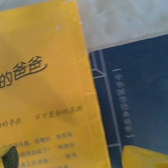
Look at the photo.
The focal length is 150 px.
Is it an upward or downward move in the gripper's image to point at the blue book near <151, 97>?
up
Approach-axis distance from fingertips to the blue book near <151, 97>, please. In meters, please. Just the number.
0.027
The blue book near <151, 97>, left of the hand or right of it?
right
